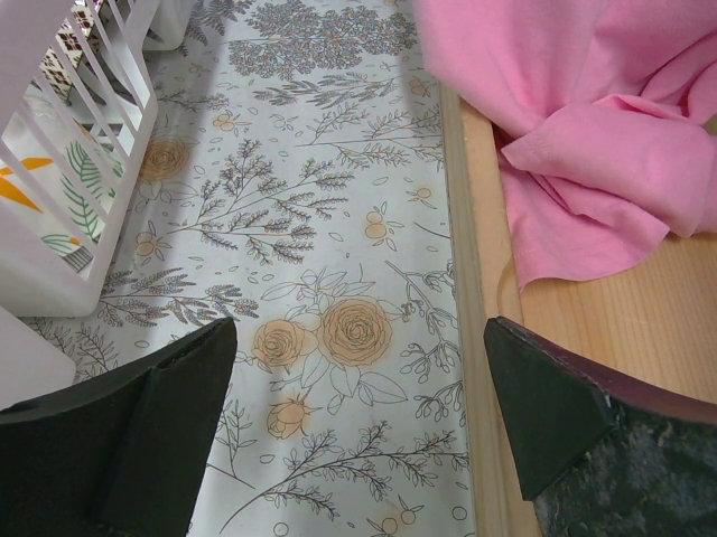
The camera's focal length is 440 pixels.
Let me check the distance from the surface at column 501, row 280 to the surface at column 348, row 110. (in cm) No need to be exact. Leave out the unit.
19
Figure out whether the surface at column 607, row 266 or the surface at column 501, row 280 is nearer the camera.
surface at column 501, row 280
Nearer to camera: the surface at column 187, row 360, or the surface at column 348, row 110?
surface at column 187, row 360
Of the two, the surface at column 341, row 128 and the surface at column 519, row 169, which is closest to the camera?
surface at column 519, row 169
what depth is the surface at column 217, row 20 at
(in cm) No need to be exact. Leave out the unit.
37
